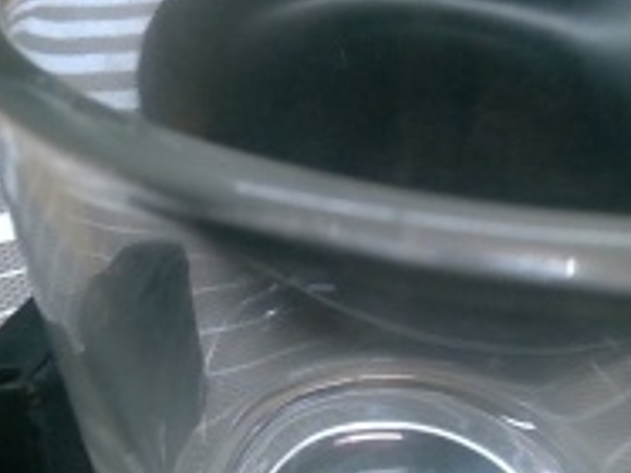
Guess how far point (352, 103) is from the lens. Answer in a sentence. The estimated depth of point (352, 103) from the camera is 16.2 centimetres.
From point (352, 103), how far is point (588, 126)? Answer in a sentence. The vector from point (352, 103) to point (588, 126) has a length of 5.3 centimetres.
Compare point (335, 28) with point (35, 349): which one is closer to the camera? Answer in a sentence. The nearer to the camera, of point (335, 28) and point (35, 349), is point (35, 349).
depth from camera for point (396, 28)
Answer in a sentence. The camera's distance to point (396, 28) comes out to 16.6 centimetres.
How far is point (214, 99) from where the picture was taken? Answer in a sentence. The camera is separated from point (214, 99) by 15.5 centimetres.
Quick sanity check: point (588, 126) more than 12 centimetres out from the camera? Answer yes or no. yes
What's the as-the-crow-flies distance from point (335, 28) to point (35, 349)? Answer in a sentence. The distance of point (335, 28) from point (35, 349) is about 11.6 centimetres.
